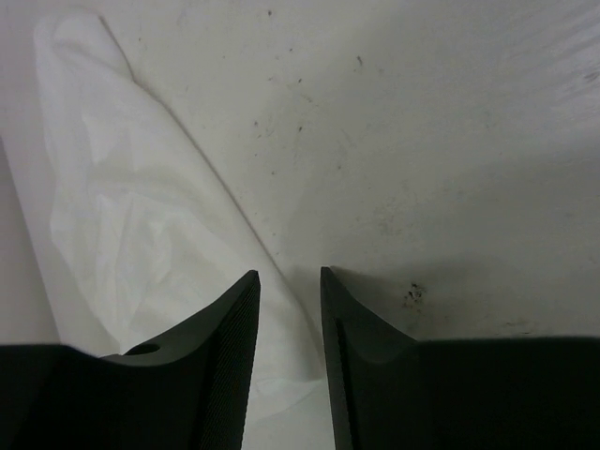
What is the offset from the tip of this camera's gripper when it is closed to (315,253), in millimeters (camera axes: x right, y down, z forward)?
(11, -9, 4)

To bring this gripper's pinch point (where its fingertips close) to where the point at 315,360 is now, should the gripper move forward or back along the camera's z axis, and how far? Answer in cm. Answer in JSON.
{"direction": "forward", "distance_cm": 1.9}

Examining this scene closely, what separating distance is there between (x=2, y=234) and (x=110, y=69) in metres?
0.608

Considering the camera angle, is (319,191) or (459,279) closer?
(459,279)

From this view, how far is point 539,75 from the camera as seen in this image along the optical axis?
8.7cm

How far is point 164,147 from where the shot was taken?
0.740ft

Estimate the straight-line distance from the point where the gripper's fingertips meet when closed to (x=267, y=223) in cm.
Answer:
3.2

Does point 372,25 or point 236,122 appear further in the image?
point 236,122

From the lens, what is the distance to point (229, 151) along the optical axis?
180mm

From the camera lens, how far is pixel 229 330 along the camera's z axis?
0.087m

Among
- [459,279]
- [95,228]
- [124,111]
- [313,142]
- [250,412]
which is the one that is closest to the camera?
[459,279]

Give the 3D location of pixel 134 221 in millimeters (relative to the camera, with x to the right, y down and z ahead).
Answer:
(-130, -5, 285)

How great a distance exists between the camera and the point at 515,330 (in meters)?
0.103

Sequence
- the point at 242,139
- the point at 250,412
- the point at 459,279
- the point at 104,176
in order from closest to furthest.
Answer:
1. the point at 459,279
2. the point at 242,139
3. the point at 250,412
4. the point at 104,176

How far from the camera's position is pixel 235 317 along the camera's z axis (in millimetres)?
96

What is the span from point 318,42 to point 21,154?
1.959ft

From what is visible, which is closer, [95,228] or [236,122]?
[236,122]

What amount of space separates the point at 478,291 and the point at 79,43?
13.18 inches

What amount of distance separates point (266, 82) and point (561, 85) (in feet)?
0.342

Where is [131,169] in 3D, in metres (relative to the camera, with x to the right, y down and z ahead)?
(-0.124, -0.043, 0.267)

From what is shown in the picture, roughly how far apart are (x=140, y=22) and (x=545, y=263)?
0.783ft

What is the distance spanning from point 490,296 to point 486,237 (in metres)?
0.018

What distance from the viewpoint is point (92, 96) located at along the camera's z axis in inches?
11.54

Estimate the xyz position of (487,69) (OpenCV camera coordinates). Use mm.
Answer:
(48, -41, 95)

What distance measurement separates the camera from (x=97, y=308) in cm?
42.1

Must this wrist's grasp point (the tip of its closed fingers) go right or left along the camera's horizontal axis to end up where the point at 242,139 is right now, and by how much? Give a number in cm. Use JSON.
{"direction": "left", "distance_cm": 2.3}

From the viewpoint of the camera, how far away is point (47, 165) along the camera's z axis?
0.448m
